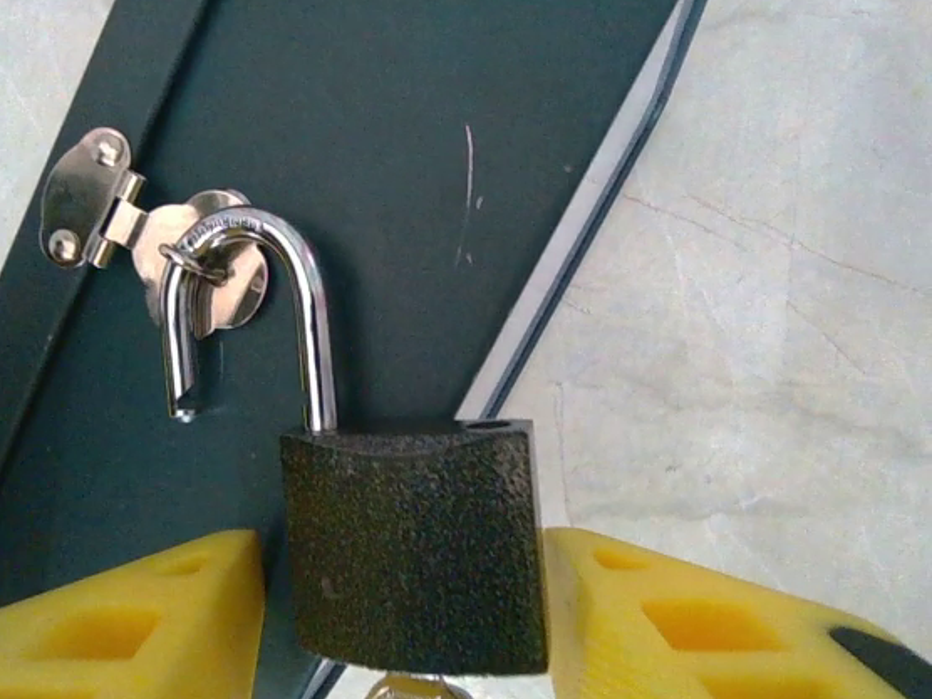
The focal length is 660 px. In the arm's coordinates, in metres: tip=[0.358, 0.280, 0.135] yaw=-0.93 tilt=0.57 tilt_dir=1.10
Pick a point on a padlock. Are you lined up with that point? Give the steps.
Padlock: at (413, 522)
Going straight down, the gripper lands at: (398, 564)
Error right in the image: about 0.008 m
Error up in the image: about 0.012 m
Image right, in the arm's axes = (cos(yaw), sin(yaw)) = (cos(-0.93), sin(-0.93)) = (0.598, -0.802)
Image up, in the arm's axes = (-sin(yaw), cos(yaw)) = (0.802, 0.598)
Move = error right * image right + error up * image up = 0.008 * (0.598, -0.802) + 0.012 * (0.802, 0.598) = (0.014, 0.001) m
Goal = tip + move = (0.358, 0.280) + (0.014, 0.001) = (0.372, 0.281) m
Length of the move = sqrt(0.014^2 + 0.001^2) = 0.014 m
Lined up (within 0.02 m)? 0.014 < 0.02, so yes
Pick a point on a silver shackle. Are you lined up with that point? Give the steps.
Silver shackle: at (233, 225)
Going straight down, the gripper lands at: (398, 564)
Error right in the image: about -0.018 m
Error up in the image: about 0.047 m
Image right, in the arm's axes = (cos(yaw), sin(yaw)) = (cos(-0.93), sin(-0.93)) = (0.598, -0.802)
Image up, in the arm's axes = (-sin(yaw), cos(yaw)) = (0.802, 0.598)
Move = error right * image right + error up * image up = -0.018 * (0.598, -0.802) + 0.047 * (0.802, 0.598) = (0.027, 0.043) m
Goal = tip + move = (0.358, 0.280) + (0.027, 0.043) = (0.385, 0.323) m
Length of the move = sqrt(0.027^2 + 0.043^2) = 0.051 m
Lined up (within 0.02 m)? 0.051 >= 0.02, so no
